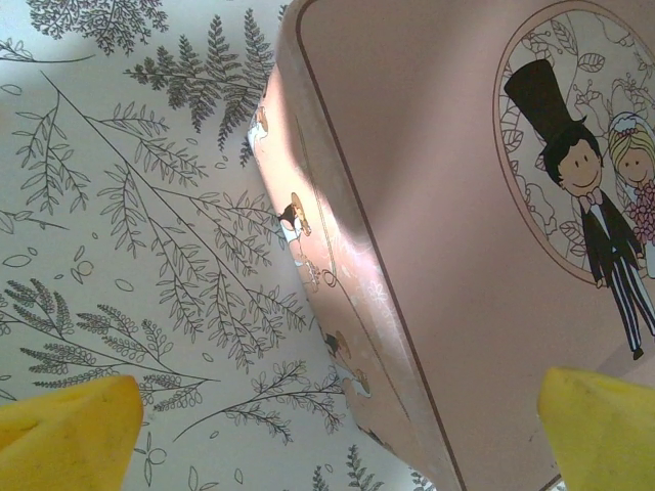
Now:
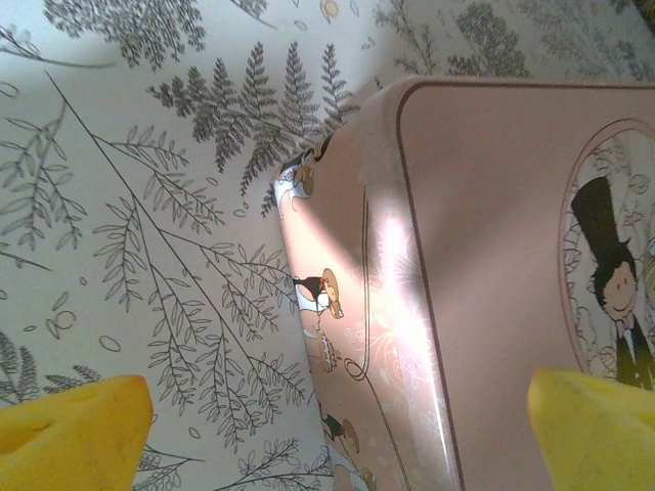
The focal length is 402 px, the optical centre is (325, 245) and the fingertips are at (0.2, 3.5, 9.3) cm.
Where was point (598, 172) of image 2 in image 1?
[535, 55]
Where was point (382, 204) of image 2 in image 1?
[301, 110]
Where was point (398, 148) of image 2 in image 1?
[302, 54]
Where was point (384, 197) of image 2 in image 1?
[300, 103]
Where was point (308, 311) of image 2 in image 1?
[292, 241]
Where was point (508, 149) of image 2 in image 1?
[421, 42]
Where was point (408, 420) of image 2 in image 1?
[366, 301]
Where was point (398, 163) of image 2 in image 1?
[303, 67]
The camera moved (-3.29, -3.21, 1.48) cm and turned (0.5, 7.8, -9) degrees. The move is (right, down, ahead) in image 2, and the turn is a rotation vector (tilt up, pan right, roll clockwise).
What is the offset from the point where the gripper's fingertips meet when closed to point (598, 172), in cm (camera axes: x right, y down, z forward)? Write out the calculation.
In image 1: (535, 55)
Lens distortion: small
Corrected for the turn = (535, 55) rotated by (-0.5, -7.8, 9) degrees = (494, 100)
Shift in x = 494 - 598 = -104 px
Pixels from centre = 494 - 325 = 169 px
Depth = (focal length * move right - pixels from centre * move ahead) / shift = (402 * (-3.29) - 169 * 1.48) / (-104) = (-1322.58 - 250.12) / (-104) = -1572.7 / (-104) = 15.1 cm
Right of the camera: about 10.4 cm
Down from the camera: about -2.8 cm
From the fingertips = (right, down, depth) - fingertips = (10.4, -2.8, 15.1) - (0.2, 3.5, 9.3) = (10.2, -6.3, 5.8) cm
Between the fingers? no
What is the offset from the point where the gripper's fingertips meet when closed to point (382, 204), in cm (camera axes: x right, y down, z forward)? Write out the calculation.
In image 1: (301, 110)
Lens distortion: small
Corrected for the turn = (301, 110) rotated by (-0.5, -7.8, 9) degrees = (267, 106)
Shift in x = 267 - 382 = -115 px
Pixels from centre = 267 - 325 = -58 px
Depth = (focal length * move right - pixels from centre * move ahead) / shift = (402 * (-3.29) - (-58) * 1.48) / (-115) = (-1322.58 - (-85.84)) / (-115) = -1236.74 / (-115) = 10.8 cm
Right of the camera = (x - centre x) * depth / focal length = (382 - 325) * 10.8 / 402 = 1.5 cm
Down from the camera = (y - centre y) * depth / focal length = (204 - 245) * 10.8 / 402 = -1.1 cm
From the fingertips = (right, down, depth) - fingertips = (1.5, -1.1, 10.8) - (0.2, 3.5, 9.3) = (1.3, -4.6, 1.5) cm
Between the fingers? no
